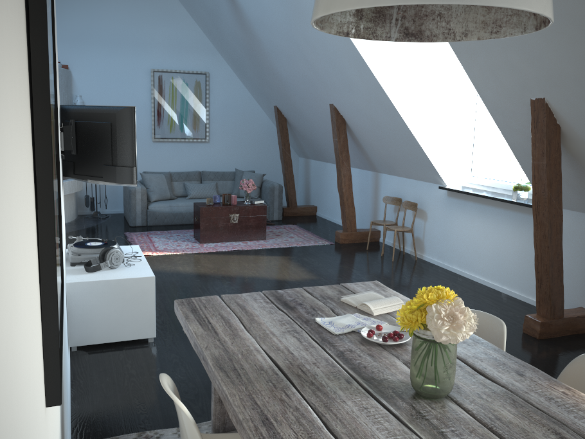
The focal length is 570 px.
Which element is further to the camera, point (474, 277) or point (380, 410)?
point (474, 277)

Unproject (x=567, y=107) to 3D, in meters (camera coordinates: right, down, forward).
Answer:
(1.94, -0.79, 3.98)

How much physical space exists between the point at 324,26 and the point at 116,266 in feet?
9.86

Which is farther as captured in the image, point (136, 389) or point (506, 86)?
point (506, 86)

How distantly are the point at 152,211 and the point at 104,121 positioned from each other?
163 inches

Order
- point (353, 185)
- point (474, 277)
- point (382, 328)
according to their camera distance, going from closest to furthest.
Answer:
1. point (382, 328)
2. point (474, 277)
3. point (353, 185)

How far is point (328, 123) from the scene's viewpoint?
8.06 m

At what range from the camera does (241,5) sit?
7.42 m

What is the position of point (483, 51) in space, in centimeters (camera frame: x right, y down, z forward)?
(144, -126, 427)

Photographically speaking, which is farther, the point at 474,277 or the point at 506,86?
the point at 474,277

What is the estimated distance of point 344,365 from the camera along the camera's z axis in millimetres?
2094

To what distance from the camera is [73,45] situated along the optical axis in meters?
9.00

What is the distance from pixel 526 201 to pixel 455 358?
13.0ft

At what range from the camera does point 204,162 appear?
1006 cm

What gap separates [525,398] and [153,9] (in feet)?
29.5

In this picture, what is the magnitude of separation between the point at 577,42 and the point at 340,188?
173 inches

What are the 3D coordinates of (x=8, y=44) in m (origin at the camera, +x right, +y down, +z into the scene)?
(-0.32, -0.20, 0.64)

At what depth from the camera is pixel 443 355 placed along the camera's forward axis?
70.6 inches

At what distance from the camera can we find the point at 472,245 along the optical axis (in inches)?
241

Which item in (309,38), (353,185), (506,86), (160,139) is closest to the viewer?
(506,86)

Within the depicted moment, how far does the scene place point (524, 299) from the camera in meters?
5.43

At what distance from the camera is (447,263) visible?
6551 millimetres

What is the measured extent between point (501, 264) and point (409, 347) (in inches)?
151
